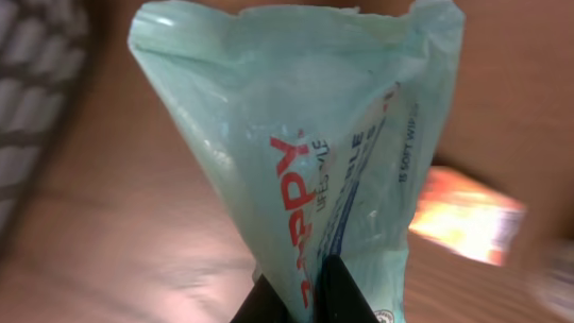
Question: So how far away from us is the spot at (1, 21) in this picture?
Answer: 16.0 centimeters.

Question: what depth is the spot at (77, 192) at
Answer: 27.3 centimeters.

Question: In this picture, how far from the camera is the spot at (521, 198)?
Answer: 29.9 centimeters.

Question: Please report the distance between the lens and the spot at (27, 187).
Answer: 26.2 centimeters.

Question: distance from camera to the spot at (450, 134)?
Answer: 29.5 centimeters.

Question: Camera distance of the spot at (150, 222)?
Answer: 27.7 centimeters.

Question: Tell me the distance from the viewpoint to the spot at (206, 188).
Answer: 28.1 centimeters.

